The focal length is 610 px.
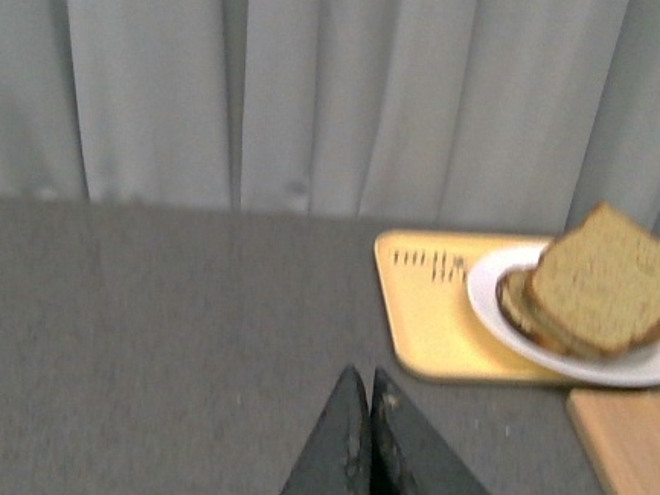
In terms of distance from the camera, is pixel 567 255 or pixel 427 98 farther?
pixel 427 98

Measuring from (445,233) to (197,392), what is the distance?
36.9 centimetres

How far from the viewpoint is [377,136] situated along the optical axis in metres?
0.685

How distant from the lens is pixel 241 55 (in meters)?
0.655

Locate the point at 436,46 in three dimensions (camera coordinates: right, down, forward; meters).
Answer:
(0.108, -0.204, 0.629)

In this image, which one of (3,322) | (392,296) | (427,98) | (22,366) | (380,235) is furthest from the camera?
(380,235)

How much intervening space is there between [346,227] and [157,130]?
0.805ft

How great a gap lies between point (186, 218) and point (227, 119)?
0.416ft

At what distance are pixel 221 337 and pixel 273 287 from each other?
9.4cm

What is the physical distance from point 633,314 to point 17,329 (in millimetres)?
536

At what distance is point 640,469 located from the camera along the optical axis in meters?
0.439

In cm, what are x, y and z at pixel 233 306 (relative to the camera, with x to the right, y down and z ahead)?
(-9.2, 5.7, 57.6)

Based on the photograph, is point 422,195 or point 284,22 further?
point 422,195

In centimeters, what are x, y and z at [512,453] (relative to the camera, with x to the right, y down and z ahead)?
(13.7, 15.5, 45.7)

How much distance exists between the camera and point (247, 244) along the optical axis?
679mm

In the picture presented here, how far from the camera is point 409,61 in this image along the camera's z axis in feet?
2.087

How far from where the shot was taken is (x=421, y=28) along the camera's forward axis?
618 millimetres

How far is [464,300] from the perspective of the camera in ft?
2.021

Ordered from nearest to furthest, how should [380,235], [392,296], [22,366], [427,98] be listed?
1. [22,366]
2. [392,296]
3. [427,98]
4. [380,235]

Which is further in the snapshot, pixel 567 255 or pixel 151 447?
pixel 567 255

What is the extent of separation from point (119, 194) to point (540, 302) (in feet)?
1.621

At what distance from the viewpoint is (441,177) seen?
719mm

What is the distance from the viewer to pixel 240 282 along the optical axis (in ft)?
2.009
